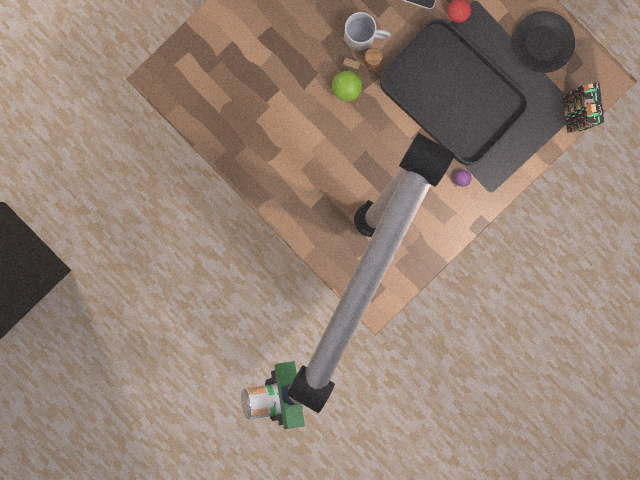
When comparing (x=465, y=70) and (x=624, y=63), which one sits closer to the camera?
(x=465, y=70)

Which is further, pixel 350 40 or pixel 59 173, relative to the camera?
pixel 59 173

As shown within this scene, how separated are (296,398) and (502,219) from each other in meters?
1.38

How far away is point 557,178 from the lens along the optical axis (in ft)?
9.38

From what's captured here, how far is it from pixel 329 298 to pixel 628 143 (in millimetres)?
1043

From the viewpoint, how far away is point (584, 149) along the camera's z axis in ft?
9.38

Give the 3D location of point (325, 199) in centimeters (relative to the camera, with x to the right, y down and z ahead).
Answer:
(1.3, -9.8, 222.5)

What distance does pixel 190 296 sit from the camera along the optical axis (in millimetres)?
2861

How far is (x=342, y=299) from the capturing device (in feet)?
5.25

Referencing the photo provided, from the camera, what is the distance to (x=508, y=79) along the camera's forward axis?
7.159 feet

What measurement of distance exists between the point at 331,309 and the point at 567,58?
1.08m

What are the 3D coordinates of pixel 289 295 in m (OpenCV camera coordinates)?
(-0.095, 0.172, 2.861)

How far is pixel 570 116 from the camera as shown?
7.145ft

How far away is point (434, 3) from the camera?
7.265ft

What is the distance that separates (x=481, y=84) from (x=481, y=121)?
0.09 metres

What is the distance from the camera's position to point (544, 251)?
2.86 meters
